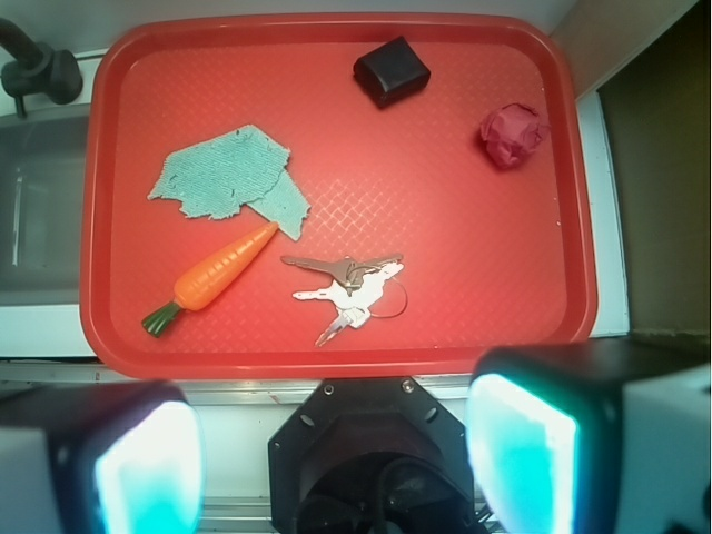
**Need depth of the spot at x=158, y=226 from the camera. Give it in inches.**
11.6 inches.

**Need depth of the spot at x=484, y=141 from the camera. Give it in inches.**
11.9 inches.

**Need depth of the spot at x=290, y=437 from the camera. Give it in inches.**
10.1 inches.

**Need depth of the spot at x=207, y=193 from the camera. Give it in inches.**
11.6 inches.

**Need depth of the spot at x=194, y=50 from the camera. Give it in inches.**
12.3 inches.

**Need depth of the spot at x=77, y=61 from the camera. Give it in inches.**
12.4 inches.

